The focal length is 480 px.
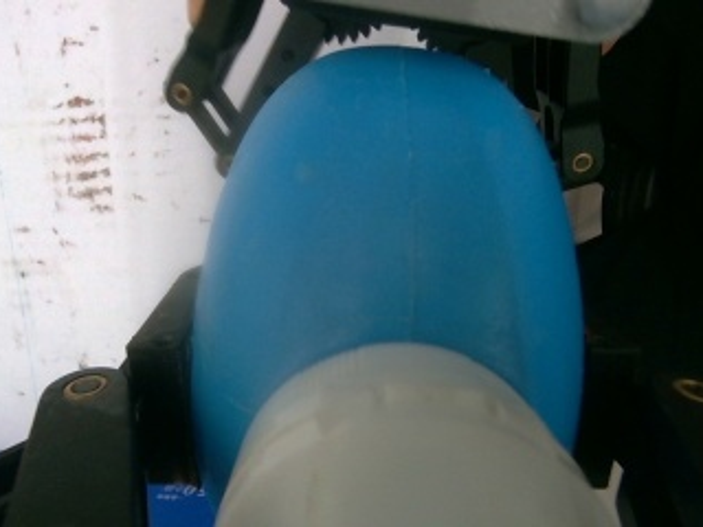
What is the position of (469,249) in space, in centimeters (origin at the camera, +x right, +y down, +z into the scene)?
(1.7, -0.2, 7.0)

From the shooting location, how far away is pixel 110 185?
0.31 meters

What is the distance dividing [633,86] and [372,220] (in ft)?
1.55

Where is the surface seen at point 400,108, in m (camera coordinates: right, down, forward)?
(0.007, -0.024, 0.074)

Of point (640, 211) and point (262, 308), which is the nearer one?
point (262, 308)

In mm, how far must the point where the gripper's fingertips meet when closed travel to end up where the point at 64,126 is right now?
283

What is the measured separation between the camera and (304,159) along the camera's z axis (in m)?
0.07

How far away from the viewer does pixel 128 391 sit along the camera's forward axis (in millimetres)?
67

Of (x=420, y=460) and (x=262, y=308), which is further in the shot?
(x=262, y=308)

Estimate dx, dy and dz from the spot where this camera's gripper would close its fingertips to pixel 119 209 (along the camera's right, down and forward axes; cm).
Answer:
(-15.8, -4.4, 19.9)

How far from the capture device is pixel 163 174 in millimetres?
307

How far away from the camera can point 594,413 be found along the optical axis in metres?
0.08

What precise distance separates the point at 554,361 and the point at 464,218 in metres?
0.02

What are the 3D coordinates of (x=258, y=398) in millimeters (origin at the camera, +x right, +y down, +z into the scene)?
(-13, 19, 67)

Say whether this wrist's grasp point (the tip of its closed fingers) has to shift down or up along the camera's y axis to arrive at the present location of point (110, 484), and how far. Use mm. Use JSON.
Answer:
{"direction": "down", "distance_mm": 17}

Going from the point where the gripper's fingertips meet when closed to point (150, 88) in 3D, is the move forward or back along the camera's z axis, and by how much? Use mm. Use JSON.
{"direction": "forward", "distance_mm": 180}

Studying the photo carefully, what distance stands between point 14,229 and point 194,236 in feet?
0.43

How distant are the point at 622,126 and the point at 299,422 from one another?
0.52 m

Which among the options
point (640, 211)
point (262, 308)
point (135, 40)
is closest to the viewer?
point (262, 308)

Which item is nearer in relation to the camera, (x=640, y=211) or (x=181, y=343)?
(x=181, y=343)

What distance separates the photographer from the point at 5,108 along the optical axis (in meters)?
0.30

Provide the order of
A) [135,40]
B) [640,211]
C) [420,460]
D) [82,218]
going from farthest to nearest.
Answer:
[640,211] > [82,218] > [135,40] > [420,460]

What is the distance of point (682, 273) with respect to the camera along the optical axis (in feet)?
1.49

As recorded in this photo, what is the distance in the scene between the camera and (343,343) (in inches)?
2.62

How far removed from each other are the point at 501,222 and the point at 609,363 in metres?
0.03

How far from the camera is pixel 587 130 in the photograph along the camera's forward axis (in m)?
0.16

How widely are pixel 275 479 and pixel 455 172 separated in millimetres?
49
